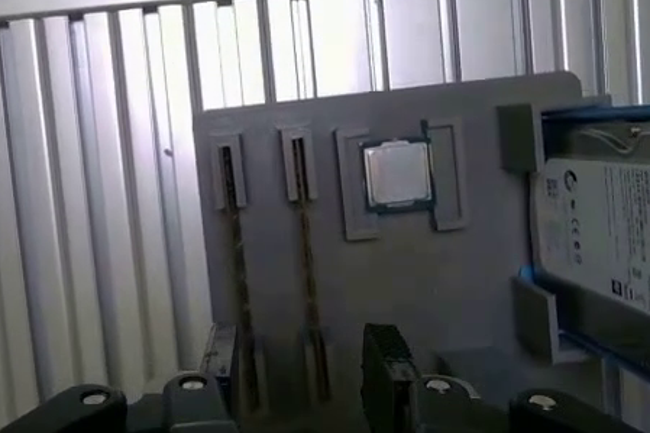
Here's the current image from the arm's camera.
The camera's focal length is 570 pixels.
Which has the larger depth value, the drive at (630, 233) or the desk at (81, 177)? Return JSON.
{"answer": "desk"}
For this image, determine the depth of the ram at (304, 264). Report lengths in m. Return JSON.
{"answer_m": 0.305}
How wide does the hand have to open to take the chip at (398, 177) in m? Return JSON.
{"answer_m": 0.034}
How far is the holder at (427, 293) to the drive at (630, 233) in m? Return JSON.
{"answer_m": 0.108}
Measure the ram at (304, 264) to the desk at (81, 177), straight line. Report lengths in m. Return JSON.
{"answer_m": 0.129}
